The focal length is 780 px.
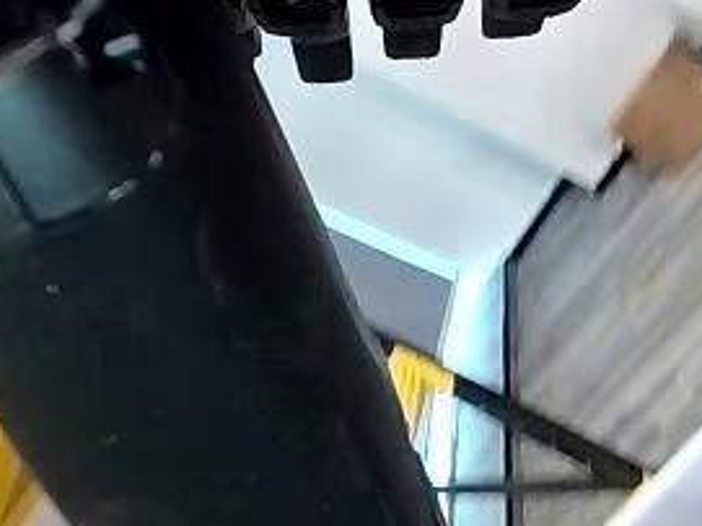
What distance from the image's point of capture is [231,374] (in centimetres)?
6.2

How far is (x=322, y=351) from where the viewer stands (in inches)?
2.58

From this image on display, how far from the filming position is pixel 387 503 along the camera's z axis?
7.4 centimetres

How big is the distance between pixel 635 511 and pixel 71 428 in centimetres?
49.1

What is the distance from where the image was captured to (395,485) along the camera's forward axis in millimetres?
74

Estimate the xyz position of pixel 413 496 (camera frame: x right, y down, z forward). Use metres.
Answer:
(0.006, 0.023, 0.077)

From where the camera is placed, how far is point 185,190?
5.6 centimetres

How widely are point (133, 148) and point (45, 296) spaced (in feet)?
0.042

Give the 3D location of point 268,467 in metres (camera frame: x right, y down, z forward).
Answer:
(-0.007, 0.017, 0.067)

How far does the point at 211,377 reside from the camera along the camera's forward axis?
0.062m

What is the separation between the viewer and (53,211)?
0.053 m

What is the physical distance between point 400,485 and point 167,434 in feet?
0.078

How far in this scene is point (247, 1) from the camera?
0.290 feet

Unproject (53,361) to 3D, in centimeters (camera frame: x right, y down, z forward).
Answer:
(-2.3, 0.7, 5.9)

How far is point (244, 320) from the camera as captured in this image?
6.1 centimetres
